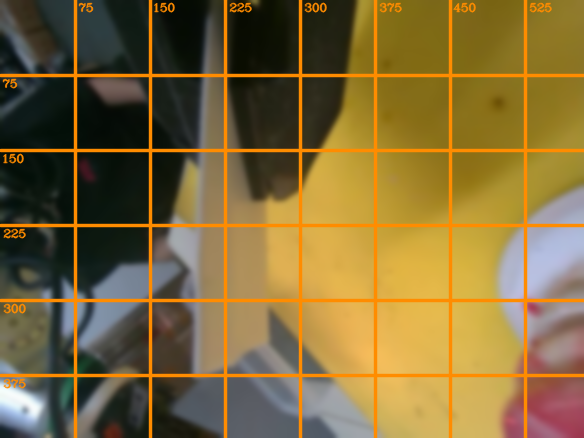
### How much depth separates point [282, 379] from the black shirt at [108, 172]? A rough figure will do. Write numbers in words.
Four hundred seventy-three millimetres

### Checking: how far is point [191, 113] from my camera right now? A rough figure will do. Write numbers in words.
Sixty-three millimetres

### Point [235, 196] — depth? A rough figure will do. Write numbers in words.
Sixty-six millimetres

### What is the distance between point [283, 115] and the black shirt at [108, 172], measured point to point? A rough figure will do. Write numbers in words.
Nine hundred ten millimetres

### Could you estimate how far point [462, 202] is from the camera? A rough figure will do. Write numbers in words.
One hundred forty-four millimetres

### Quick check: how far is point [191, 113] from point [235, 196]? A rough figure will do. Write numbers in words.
Sixteen millimetres

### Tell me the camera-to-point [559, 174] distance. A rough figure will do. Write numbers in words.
One hundred fifteen millimetres

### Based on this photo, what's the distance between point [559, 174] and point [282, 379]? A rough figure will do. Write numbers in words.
Three hundred forty-one millimetres

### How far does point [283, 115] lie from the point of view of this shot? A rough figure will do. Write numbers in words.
Sixty-two millimetres

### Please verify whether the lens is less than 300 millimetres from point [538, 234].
Yes

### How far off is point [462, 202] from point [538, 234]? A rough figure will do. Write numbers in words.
Thirty millimetres

